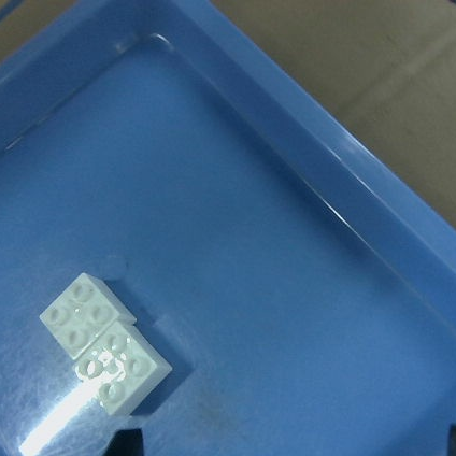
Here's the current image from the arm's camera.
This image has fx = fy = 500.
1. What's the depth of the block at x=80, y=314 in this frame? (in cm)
It's 24 centimeters away.
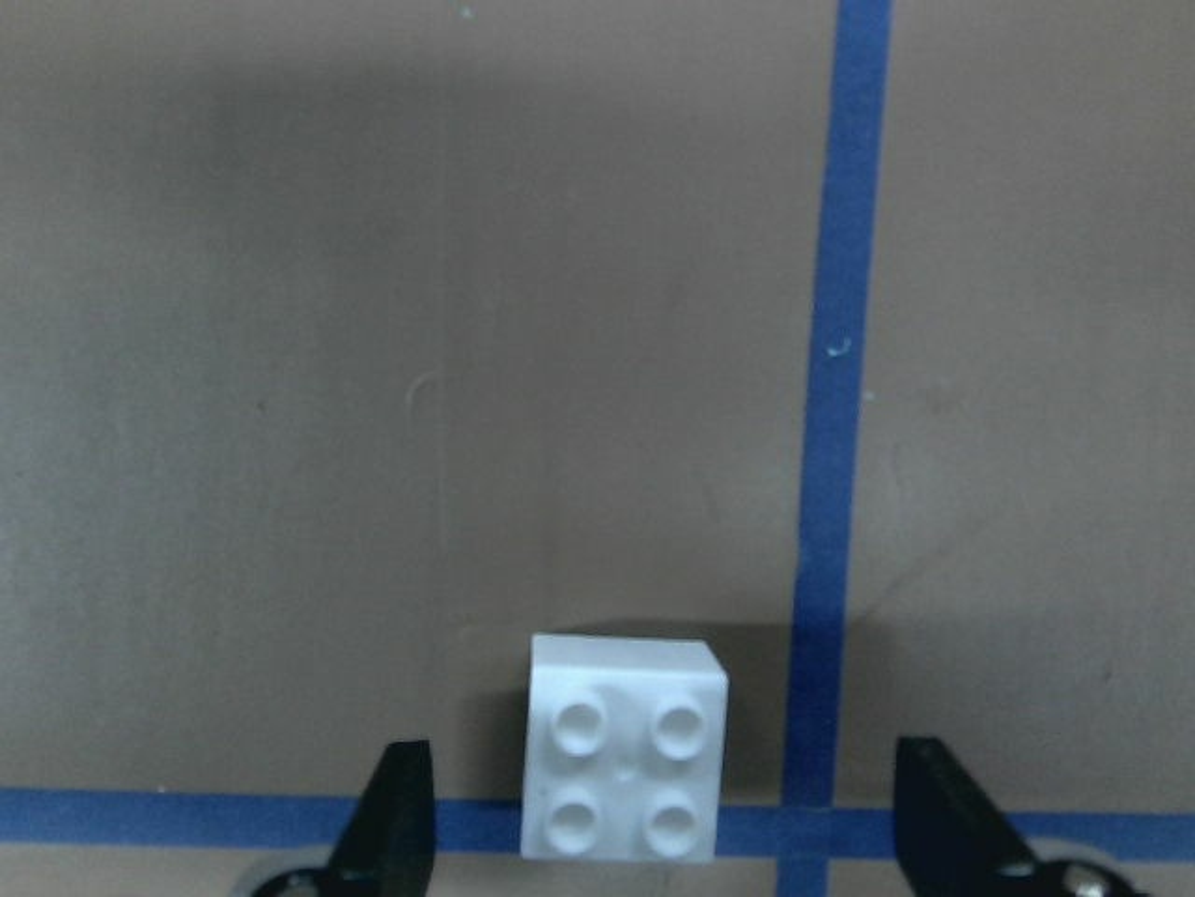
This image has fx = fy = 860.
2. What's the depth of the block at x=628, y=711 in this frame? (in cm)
It's 14 centimeters away.
